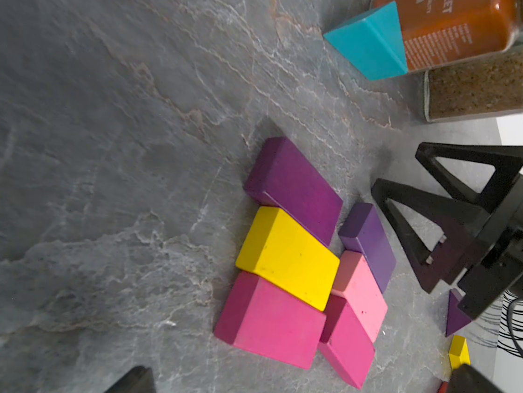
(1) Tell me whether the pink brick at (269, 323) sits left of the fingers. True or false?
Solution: True
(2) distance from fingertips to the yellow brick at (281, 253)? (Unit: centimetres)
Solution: Around 6.0 centimetres to the yellow brick at (281, 253).
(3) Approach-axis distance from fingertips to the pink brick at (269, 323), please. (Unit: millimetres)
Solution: The pink brick at (269, 323) is 42 millimetres ahead.
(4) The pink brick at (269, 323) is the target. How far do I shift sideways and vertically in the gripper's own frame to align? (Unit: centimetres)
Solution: Move 1.3 centimetres left and 2.4 centimetres down.
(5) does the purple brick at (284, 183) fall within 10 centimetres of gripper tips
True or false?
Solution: True
